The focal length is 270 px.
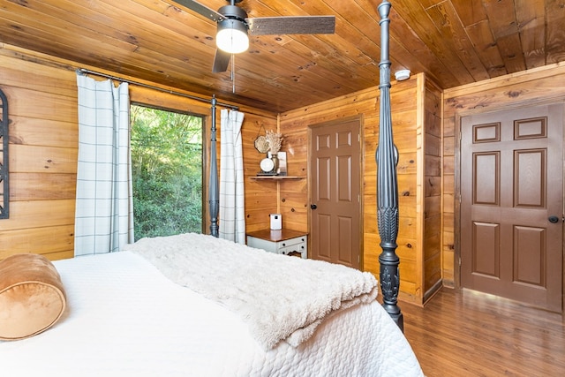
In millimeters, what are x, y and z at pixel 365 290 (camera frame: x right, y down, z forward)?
(382, 469, 1234)

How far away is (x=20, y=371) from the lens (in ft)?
2.29

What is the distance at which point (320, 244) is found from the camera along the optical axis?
3.55 m

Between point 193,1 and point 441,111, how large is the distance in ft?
9.48

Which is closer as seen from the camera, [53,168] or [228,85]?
[53,168]

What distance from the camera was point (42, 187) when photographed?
7.01 ft

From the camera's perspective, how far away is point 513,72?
2.62m

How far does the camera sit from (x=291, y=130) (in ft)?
12.6

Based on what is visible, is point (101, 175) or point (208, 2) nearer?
point (208, 2)

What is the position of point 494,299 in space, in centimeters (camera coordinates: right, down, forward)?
(217, 113, 275)

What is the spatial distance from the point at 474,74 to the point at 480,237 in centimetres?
167

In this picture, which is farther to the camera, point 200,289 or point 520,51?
point 520,51

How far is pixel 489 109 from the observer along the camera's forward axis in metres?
2.77

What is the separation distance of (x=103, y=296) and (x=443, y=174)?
131 inches

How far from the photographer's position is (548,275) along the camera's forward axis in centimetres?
250

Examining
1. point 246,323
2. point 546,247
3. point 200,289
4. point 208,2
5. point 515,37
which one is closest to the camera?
point 246,323

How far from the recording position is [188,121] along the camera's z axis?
307 cm

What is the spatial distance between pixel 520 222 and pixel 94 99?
408cm

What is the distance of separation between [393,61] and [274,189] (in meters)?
2.22

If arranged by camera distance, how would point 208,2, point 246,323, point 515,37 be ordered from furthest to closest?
1. point 515,37
2. point 208,2
3. point 246,323

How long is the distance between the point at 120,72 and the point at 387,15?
7.66 ft

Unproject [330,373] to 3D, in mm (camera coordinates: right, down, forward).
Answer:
(180, 690, 1009)

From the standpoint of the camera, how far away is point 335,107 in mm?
3346
